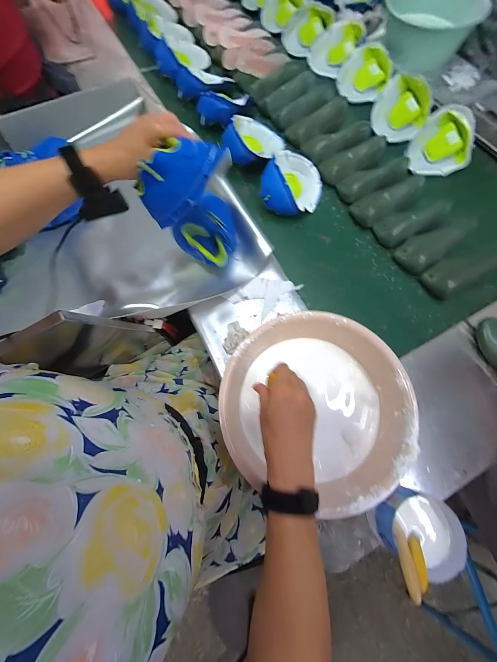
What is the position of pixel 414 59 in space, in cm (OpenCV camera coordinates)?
(59.8, -97.5, 90.1)

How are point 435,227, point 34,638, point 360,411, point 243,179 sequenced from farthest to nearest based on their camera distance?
1. point 243,179
2. point 435,227
3. point 360,411
4. point 34,638

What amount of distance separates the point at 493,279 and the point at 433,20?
91.9 centimetres

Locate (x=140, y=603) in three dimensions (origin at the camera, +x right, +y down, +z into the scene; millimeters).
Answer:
(-81, 203, 187)

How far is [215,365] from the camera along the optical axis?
0.545m

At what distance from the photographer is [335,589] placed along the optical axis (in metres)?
1.007

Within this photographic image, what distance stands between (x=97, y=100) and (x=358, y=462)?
42.77 inches

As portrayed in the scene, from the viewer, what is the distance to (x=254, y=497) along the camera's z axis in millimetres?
509

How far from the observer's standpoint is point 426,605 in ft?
2.958

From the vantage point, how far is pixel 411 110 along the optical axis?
805mm

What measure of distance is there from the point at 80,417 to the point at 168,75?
1240 millimetres

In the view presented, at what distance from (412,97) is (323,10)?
0.536 meters

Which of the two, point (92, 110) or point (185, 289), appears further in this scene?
point (92, 110)

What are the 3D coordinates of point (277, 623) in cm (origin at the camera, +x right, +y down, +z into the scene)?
(2.7, 27.2, 23.4)

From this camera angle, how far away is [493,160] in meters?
0.767

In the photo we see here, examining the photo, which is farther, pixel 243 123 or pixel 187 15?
pixel 187 15

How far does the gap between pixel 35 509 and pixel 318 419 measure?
0.469 metres

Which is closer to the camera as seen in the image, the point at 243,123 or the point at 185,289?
the point at 185,289

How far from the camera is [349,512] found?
0.352 m

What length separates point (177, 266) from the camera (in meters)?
0.626

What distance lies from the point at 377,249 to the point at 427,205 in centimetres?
16.7

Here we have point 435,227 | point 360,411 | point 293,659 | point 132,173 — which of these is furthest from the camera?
point 435,227

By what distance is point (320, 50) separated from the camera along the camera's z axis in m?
0.925
